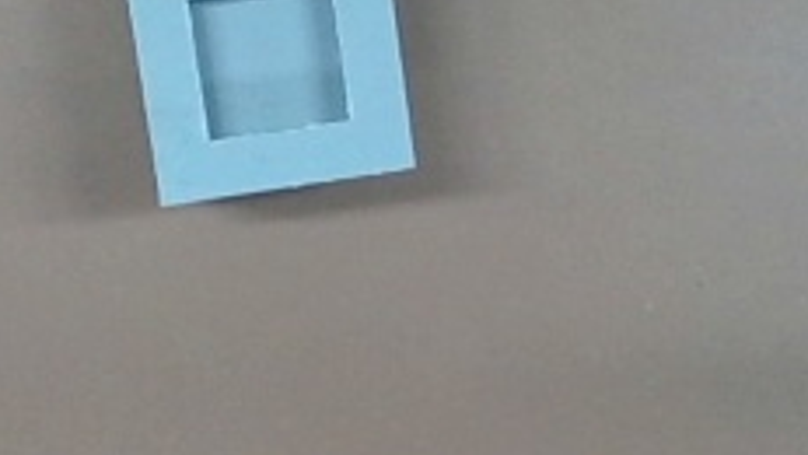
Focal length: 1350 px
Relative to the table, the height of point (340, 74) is 7.3 centimeters.
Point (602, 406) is 0.0 centimeters above the table.
